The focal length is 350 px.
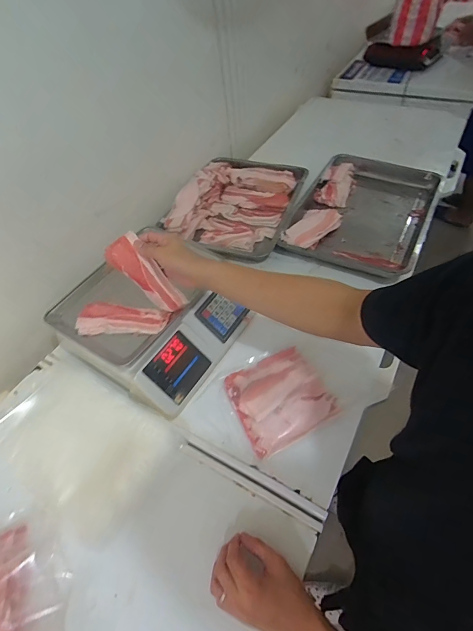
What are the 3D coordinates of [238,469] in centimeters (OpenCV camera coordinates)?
(0.3, 26.4, 60.2)

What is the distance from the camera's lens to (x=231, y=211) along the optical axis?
1065 mm

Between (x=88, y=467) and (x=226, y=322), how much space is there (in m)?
0.376

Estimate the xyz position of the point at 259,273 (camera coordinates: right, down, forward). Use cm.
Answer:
(3.7, -6.9, 57.8)

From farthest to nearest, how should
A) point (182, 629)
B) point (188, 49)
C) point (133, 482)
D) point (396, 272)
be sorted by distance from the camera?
point (188, 49)
point (396, 272)
point (133, 482)
point (182, 629)

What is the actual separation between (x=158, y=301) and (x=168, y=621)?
0.501 meters

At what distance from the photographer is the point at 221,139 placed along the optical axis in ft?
4.208

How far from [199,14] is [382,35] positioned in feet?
3.118

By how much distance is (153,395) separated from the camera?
25.77 inches

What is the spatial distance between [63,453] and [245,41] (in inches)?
47.55

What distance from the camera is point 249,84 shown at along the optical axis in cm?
121.7

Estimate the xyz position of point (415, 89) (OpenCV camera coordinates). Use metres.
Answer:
(0.711, -0.897, 1.397)

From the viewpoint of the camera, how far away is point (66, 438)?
0.650 meters

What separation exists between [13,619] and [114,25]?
143.3cm

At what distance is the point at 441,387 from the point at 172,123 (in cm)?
122.7

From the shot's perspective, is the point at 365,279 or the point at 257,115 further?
the point at 257,115

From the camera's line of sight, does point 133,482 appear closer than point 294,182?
Yes

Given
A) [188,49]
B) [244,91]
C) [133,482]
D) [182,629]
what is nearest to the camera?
[182,629]

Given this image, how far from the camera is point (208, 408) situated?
2.216 feet

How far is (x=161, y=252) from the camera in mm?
612

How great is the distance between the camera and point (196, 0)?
92.5 cm

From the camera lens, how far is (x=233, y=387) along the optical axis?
0.680 metres

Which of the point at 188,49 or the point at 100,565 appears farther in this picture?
the point at 188,49
